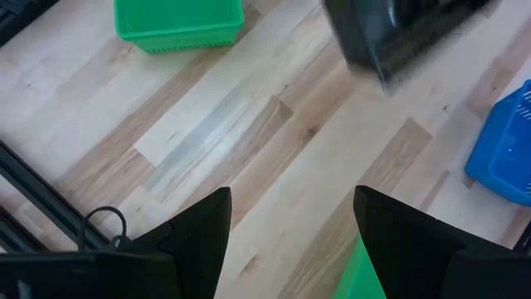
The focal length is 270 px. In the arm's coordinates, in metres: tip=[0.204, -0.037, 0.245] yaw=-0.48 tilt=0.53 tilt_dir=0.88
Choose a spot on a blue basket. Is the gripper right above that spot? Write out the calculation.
Blue basket: pixel (502, 129)
Spot straight below the gripper: (253, 198)
Offset right in the image ≈ 0.337 m
Offset up in the image ≈ 0.090 m
Image right, in the arm's axes = (cos(yaw), sin(yaw)) = (cos(-0.48), sin(-0.48)) = (0.887, -0.462)
Image up, in the arm's axes = (-sin(yaw), cos(yaw)) = (0.462, 0.887)
Move = offset right × image right + offset up × image up = 0.337 × (0.887, -0.462) + 0.090 × (0.462, 0.887) = (0.340, -0.076) m
Goal = tip + move = (0.204, -0.037) + (0.340, -0.076) = (0.544, -0.113) m
Distance to move = √(0.340² + (-0.076)²) = 0.348 m
Lined up (within 0.02 m)? 0.348 ≥ 0.02, so no
